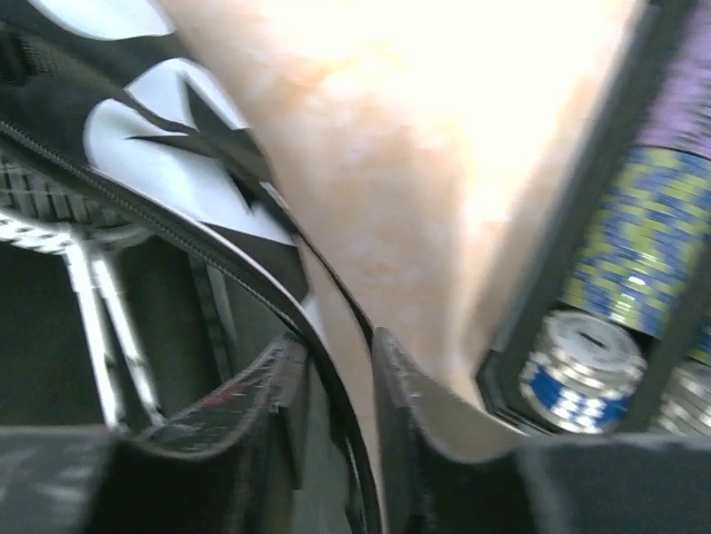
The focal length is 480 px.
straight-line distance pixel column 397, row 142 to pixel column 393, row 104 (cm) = 2.4
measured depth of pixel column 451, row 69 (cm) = 27.5
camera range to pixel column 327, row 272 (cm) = 29.6
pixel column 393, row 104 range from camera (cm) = 28.6
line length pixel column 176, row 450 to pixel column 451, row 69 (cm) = 26.5
